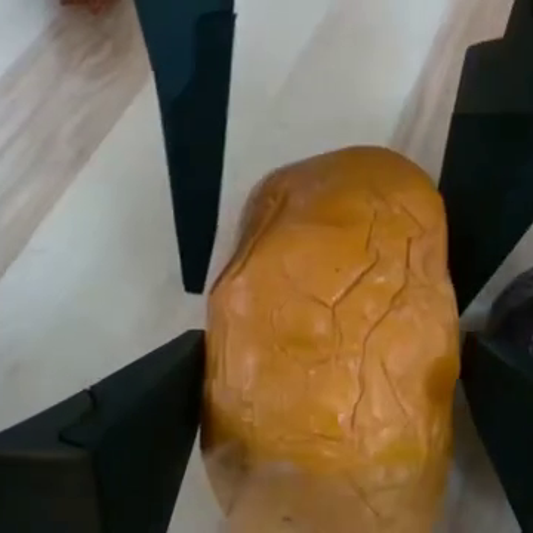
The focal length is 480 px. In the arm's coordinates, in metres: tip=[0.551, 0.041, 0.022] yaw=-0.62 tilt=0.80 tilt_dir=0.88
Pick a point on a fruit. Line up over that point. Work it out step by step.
Fruit: at (327, 326)
Spot straight below the gripper: (337, 351)
Error right in the image ≈ -0.005 m
Error up in the image ≈ -0.003 m
Image right, in the arm's axes = (cos(yaw), sin(yaw)) = (cos(-0.62), sin(-0.62)) = (0.814, -0.581)
Image up, in the arm's axes = (-sin(yaw), cos(yaw)) = (0.581, 0.814)
Move = error right * image right + error up * image up = -0.005 * (0.814, -0.581) + (-0.003) * (0.581, 0.814) = (-0.006, 0.000) m
Goal = tip + move = (0.551, 0.041) + (-0.006, 0.000) = (0.545, 0.041) m
Length of the move = sqrt((-0.006)^2 + 0.000^2) = 0.006 m
Already lined up (within 0.02 m)? 0.006 < 0.02, so yes
